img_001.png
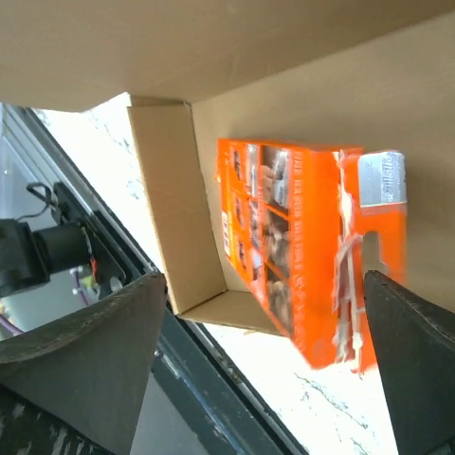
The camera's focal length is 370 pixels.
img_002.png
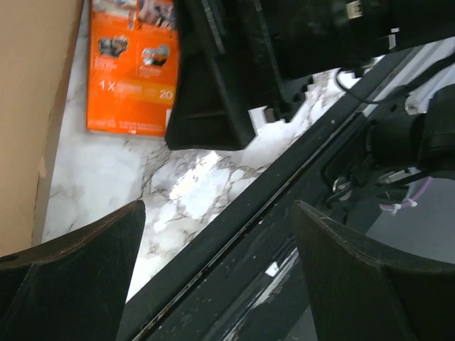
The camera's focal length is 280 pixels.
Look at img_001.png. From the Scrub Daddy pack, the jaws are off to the left as seen in the photo.
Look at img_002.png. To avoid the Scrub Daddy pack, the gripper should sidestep right.
